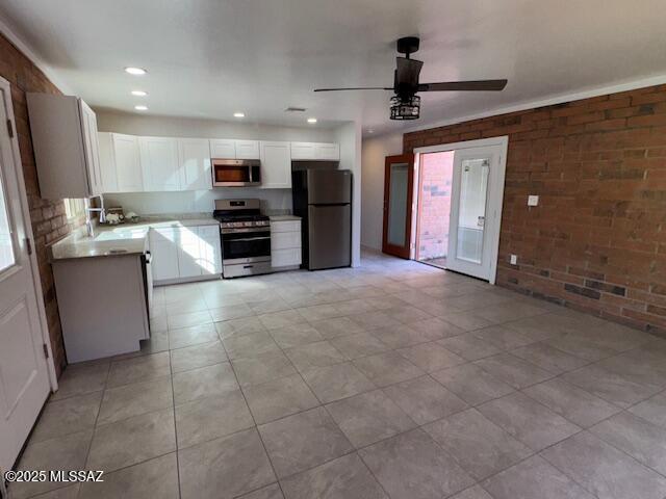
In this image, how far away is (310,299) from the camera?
4.24 meters

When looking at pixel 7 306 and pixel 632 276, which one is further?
pixel 632 276

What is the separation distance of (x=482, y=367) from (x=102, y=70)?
13.2 ft

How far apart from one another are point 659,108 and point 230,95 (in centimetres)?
417

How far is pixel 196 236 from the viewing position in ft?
15.9

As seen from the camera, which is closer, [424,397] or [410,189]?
[424,397]

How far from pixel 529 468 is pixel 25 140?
3.71 metres

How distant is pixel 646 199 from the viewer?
3.22 metres

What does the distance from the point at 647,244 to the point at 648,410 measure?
69.9 inches

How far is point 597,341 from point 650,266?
902 millimetres

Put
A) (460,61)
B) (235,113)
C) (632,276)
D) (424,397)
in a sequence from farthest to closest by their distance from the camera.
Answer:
(235,113)
(632,276)
(460,61)
(424,397)

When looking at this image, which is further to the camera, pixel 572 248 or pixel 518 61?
pixel 572 248

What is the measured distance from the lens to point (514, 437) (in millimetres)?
1962

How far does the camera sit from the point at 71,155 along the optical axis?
2.58 metres

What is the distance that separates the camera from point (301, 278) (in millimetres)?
5211

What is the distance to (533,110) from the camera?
4090mm

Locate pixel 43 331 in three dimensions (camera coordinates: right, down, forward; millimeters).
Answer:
(-1956, 551, 2297)

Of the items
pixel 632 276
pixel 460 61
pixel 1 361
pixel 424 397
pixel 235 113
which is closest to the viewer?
pixel 1 361

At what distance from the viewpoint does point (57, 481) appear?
1.67 meters

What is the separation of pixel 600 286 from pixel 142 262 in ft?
14.8

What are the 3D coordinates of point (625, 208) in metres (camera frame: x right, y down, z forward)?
(2.89, -0.41, 3.36)

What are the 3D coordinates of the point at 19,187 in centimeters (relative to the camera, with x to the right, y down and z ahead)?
(-193, -38, 209)

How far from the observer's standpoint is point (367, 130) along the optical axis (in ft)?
20.7
